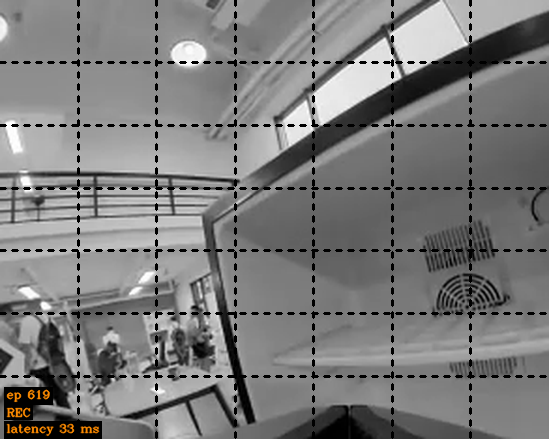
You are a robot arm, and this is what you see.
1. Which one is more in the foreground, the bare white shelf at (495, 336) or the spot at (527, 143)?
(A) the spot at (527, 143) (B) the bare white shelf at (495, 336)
(B)
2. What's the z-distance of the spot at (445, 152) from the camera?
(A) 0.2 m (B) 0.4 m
(A)
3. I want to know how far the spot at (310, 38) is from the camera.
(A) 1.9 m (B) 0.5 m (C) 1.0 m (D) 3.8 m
(D)
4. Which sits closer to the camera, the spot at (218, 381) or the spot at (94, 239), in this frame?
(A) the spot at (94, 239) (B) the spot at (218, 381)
(B)
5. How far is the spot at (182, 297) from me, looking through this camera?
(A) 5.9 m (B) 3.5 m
(A)
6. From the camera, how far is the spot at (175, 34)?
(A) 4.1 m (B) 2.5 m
(A)
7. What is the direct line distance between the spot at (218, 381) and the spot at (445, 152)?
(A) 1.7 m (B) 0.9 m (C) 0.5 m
(A)
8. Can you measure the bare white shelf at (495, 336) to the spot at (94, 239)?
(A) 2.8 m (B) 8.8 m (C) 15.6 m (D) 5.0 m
(D)
